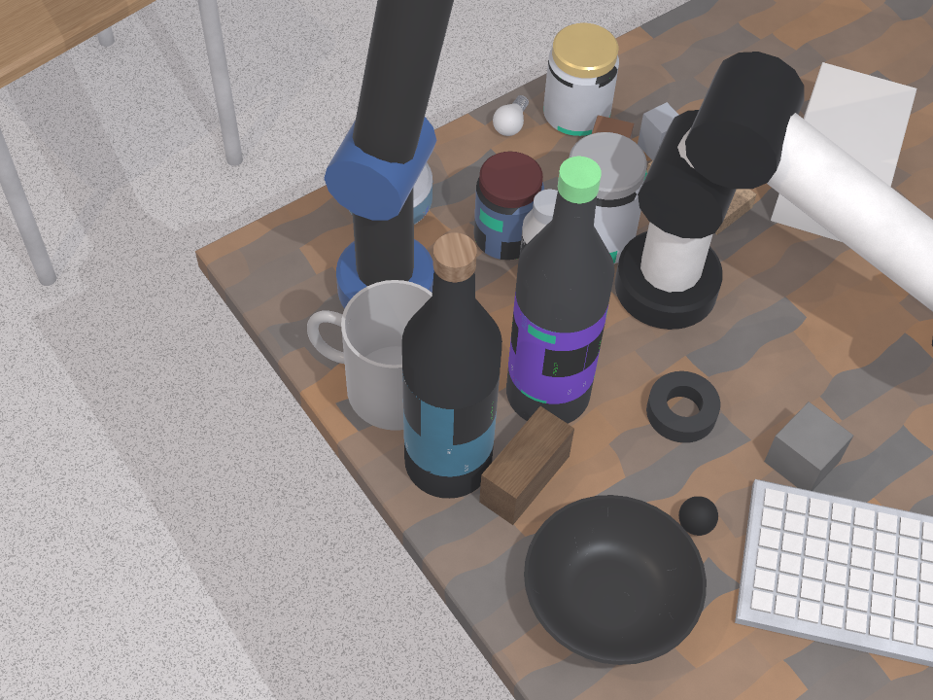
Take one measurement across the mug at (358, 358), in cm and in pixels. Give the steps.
Physical size: about 10.7 cm
Opposite edges: (349, 400), (375, 283)
Size in pixels = sqrt((375 - 349)^2 + (400 - 283)^2) = 120 px
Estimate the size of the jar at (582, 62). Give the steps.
Physical size: about 11.1 cm
Opposite edges: (575, 135), (587, 23)
Size in pixels = sqrt((587 - 575)^2 + (135 - 23)^2) = 113 px
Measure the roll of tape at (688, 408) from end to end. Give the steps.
Physical size: about 6.2 cm
Opposite edges: (649, 395), (716, 417)
Size in pixels = sqrt((716 - 649)^2 + (417 - 395)^2) = 71 px
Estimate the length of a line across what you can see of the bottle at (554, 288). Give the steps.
Physical size: about 7.4 cm
Opposite edges: (516, 284), (609, 294)
Size in pixels = sqrt((609 - 516)^2 + (294 - 284)^2) = 94 px
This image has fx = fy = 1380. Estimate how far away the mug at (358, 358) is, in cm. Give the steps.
Depth = focal length * physical size / size in pixels = 1380 * 10.7 / 120 = 123.0 cm
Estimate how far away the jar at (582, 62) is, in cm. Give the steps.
Depth = focal length * physical size / size in pixels = 1380 * 11.1 / 113 = 135.6 cm
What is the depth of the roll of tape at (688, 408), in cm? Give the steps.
Depth = focal length * physical size / size in pixels = 1380 * 6.2 / 71 = 120.5 cm
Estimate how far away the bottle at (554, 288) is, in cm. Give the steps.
Depth = focal length * physical size / size in pixels = 1380 * 7.4 / 94 = 108.6 cm
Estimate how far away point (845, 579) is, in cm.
113.2
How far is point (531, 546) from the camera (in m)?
1.116
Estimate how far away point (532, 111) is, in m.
1.425
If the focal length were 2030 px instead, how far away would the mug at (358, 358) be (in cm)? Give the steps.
Depth = focal length * physical size / size in pixels = 2030 * 10.7 / 120 = 181.0 cm
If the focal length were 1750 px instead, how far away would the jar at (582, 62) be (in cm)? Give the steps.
Depth = focal length * physical size / size in pixels = 1750 * 11.1 / 113 = 171.9 cm
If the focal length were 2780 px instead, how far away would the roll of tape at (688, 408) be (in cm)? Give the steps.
Depth = focal length * physical size / size in pixels = 2780 * 6.2 / 71 = 242.8 cm
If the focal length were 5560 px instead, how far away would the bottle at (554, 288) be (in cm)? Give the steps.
Depth = focal length * physical size / size in pixels = 5560 * 7.4 / 94 = 437.7 cm
